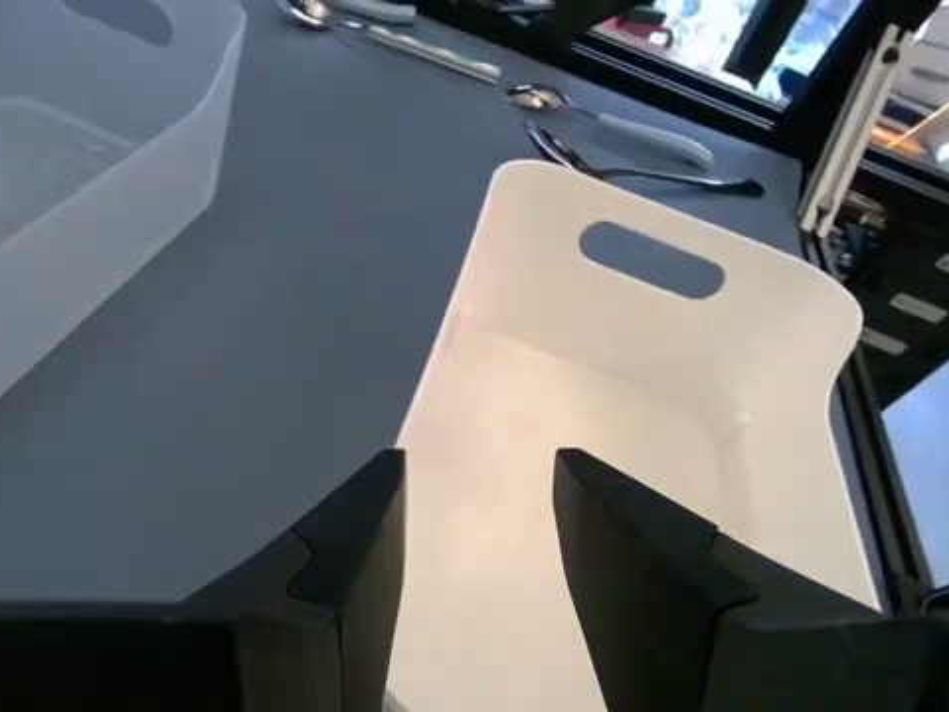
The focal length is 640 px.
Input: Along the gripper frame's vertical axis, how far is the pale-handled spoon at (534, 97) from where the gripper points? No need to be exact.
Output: Go 8 centimetres up.
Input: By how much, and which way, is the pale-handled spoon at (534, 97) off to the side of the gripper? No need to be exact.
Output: About 7 centimetres right, I think.
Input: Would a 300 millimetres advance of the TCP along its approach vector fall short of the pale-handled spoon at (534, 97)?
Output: Yes.
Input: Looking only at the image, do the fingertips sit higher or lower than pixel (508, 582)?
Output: In the image, the fingertips appear higher than pixel (508, 582).
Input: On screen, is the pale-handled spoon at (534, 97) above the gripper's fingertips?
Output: Yes.
